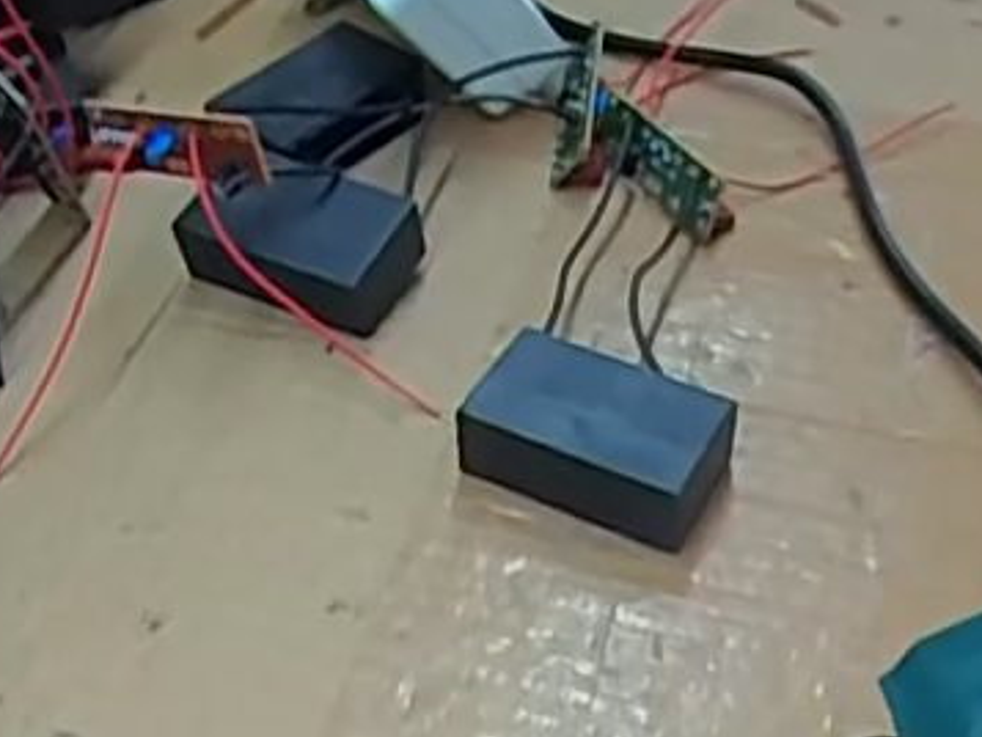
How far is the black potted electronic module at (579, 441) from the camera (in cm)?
30.5
